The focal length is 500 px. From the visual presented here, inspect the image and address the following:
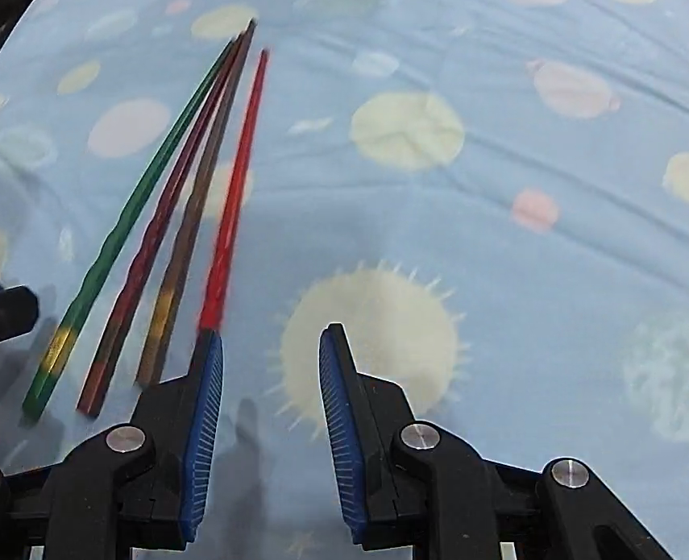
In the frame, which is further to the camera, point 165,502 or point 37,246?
point 37,246

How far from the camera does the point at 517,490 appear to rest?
79 millimetres

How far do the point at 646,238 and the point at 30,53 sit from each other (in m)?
0.445

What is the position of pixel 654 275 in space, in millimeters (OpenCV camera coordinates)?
(126, 2, 174)

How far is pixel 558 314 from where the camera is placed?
6.79 inches

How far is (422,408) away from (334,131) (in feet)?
0.442

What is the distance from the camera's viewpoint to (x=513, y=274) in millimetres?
183

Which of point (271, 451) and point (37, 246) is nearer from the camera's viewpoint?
point (271, 451)

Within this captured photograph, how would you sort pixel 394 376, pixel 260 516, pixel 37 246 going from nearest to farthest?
pixel 260 516 → pixel 394 376 → pixel 37 246

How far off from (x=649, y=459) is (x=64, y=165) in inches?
12.05

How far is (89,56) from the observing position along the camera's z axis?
30.0 cm

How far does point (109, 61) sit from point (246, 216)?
18.7 cm

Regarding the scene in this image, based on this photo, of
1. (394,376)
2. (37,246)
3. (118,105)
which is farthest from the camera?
(118,105)

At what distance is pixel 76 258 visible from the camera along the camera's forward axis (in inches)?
8.12

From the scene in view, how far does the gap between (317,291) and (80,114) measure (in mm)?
198

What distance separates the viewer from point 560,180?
20.2 centimetres

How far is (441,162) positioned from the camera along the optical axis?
8.41 inches

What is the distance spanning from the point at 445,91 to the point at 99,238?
0.184 m

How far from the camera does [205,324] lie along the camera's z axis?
0.182m

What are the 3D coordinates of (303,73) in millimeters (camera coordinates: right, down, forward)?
(-21, -112, 255)

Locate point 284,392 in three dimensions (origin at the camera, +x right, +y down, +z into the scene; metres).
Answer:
(-0.020, 0.039, 0.168)

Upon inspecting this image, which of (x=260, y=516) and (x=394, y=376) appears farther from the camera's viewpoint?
(x=394, y=376)

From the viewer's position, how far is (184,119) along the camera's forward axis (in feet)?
0.803
